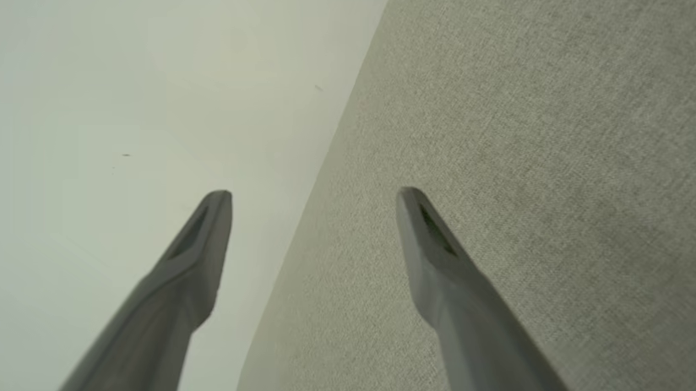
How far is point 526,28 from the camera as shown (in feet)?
0.63

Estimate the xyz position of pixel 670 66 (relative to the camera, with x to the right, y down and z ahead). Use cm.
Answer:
(10.3, -4.1, 13.3)

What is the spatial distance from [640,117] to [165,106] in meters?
0.59

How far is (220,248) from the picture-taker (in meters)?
0.10

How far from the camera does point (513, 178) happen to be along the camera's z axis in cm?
18.3

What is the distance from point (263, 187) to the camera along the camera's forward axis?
2.269 feet

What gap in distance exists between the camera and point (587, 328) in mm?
145

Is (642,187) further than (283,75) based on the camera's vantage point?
No

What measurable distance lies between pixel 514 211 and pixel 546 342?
0.175 feet

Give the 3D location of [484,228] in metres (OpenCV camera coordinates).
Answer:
(0.063, 0.015, 0.194)

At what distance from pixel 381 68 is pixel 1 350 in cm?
100.6

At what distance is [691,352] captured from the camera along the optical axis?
0.389 feet

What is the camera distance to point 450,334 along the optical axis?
7.7 cm

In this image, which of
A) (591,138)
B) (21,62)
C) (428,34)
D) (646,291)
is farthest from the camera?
(21,62)

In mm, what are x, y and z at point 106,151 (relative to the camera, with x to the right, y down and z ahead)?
(-370, -68, 613)

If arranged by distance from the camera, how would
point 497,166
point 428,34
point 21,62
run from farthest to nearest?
point 21,62, point 428,34, point 497,166

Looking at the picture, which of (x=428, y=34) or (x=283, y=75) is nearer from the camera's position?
(x=428, y=34)

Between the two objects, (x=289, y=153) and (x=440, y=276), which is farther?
(x=289, y=153)

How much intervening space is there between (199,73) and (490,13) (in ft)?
1.50

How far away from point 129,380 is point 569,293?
0.479 ft

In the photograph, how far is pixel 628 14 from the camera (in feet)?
0.49

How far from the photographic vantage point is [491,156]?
0.647 ft

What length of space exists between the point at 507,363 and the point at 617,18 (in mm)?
145
